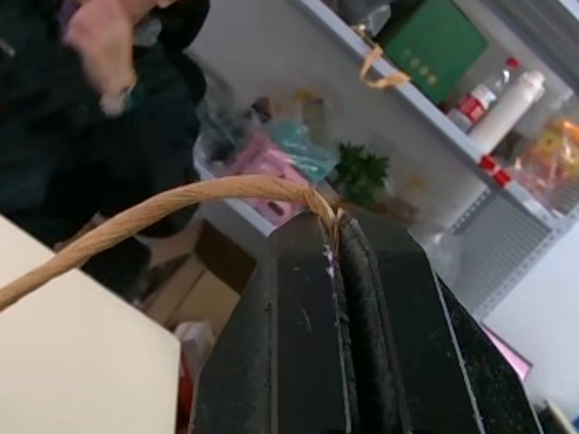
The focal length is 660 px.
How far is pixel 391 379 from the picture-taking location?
63 millimetres

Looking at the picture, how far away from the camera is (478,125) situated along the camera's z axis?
1631 millimetres

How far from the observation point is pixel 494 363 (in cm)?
7.1

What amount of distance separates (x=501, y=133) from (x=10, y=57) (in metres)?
1.205

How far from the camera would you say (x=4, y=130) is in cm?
91.5

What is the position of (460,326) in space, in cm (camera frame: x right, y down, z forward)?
(1.9, 1.2, 7.3)

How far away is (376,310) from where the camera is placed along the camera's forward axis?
0.232 feet

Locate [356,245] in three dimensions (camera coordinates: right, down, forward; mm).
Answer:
(8, 4, 84)

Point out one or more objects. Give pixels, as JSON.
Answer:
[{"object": "thin loop handle", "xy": [67, 266]}]

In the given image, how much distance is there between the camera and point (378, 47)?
1.536 meters

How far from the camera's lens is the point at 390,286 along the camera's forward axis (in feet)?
0.239

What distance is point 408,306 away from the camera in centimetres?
7.0

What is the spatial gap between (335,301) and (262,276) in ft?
0.037
